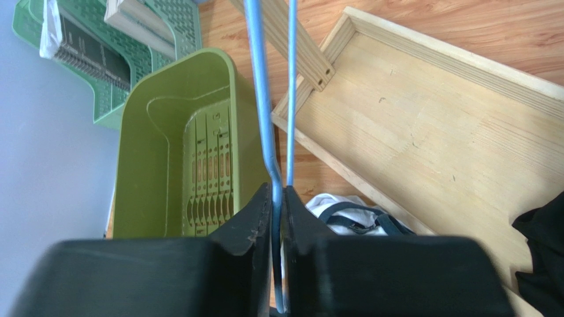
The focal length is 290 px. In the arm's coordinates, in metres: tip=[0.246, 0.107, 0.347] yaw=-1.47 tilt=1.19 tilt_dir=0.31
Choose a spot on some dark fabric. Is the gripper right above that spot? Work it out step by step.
Dark fabric: pixel (539, 223)
Where the gripper would land: (375, 214)
Gap right in the picture ≈ 0.170 m
Gap up in the picture ≈ -0.015 m
Picture right, in the arm's axes = (cos(yaw), sin(yaw)) = (cos(-1.47), sin(-1.47)) = (0.101, -0.995)
Picture up, in the arm's axes = (-sin(yaw), cos(yaw)) = (0.995, 0.101)
Move = gap right · picture right + gap up · picture up = 0.170 · (0.101, -0.995) + (-0.015) · (0.995, 0.101) = (0.002, -0.171) m
Target = tip + move = (0.246, 0.107) + (0.002, -0.171) = (0.248, -0.064) m
Distance to move = √(0.002² + (-0.171)²) = 0.171 m
Lined up (within 0.02 m)? 0.171 ≥ 0.02, so no
